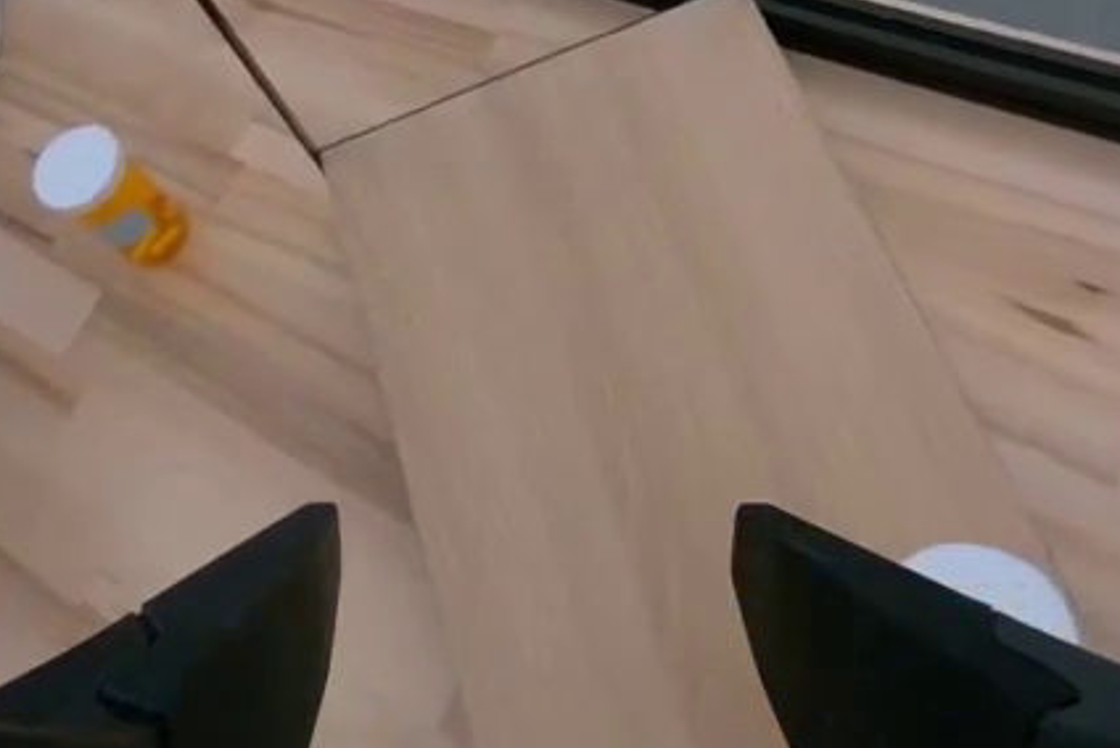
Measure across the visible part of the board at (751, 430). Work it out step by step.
Physical span ~ 19.3 cm
Edges: (429, 560), (940, 355)
Span in pixels = sqrt((940 - 429)**2 + (560 - 355)**2) = 551 px
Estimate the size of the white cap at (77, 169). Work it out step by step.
Physical span ~ 4.5 cm
Edges: (43, 204), (112, 135)
Span in pixels = sqrt((112 - 43)**2 + (204 - 135)**2) = 98 px
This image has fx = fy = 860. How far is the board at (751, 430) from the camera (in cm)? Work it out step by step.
Depth = focal length * physical span / span in pixels = 860 * 19.3 / 551 = 30.1 cm
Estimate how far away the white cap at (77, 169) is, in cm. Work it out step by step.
Depth = focal length * physical span / span in pixels = 860 * 4.5 / 98 = 39.5 cm
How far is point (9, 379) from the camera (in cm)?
45.2
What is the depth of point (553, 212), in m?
0.348
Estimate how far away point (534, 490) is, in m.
0.314
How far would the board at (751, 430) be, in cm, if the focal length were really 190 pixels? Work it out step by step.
Depth = focal length * physical span / span in pixels = 190 * 19.3 / 551 = 6.7 cm
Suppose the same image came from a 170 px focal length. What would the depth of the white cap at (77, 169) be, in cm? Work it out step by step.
Depth = focal length * physical span / span in pixels = 170 * 4.5 / 98 = 7.8 cm
